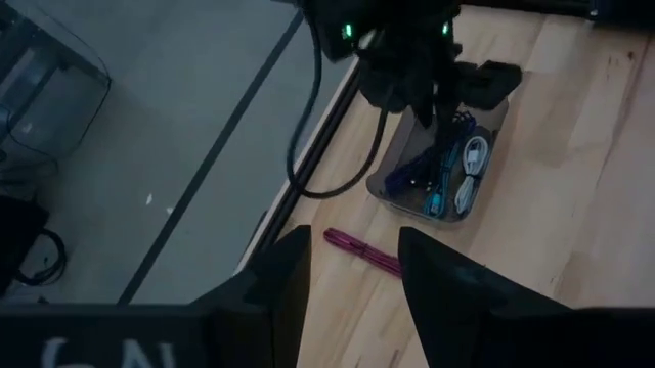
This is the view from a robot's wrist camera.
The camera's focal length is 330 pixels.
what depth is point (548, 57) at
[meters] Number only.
0.52

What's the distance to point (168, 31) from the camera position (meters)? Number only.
2.39

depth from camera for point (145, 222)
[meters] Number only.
1.80

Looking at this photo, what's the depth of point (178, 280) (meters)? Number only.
1.60

